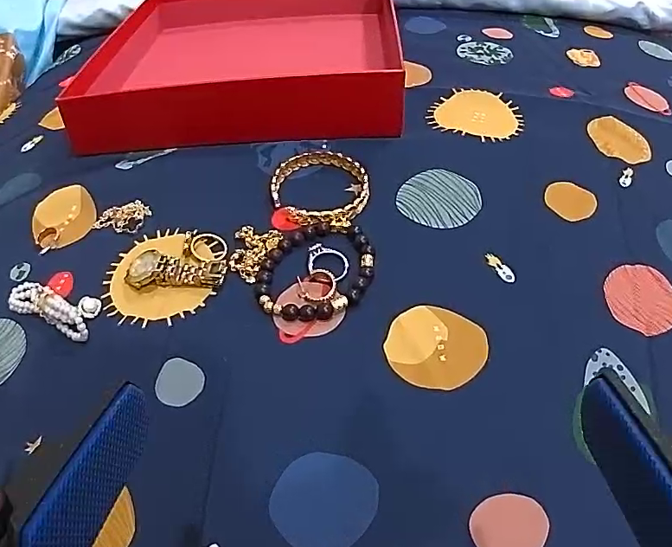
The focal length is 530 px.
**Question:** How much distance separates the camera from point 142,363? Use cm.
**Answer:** Roughly 23.8 cm

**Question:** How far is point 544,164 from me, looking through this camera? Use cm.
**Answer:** Roughly 32.3 cm

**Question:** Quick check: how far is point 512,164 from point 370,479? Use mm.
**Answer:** Roughly 217 mm

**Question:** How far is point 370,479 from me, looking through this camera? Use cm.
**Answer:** Roughly 19.8 cm

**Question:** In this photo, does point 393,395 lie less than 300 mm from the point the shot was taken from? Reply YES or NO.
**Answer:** YES

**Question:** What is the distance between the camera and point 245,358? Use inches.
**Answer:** Roughly 9.4 in

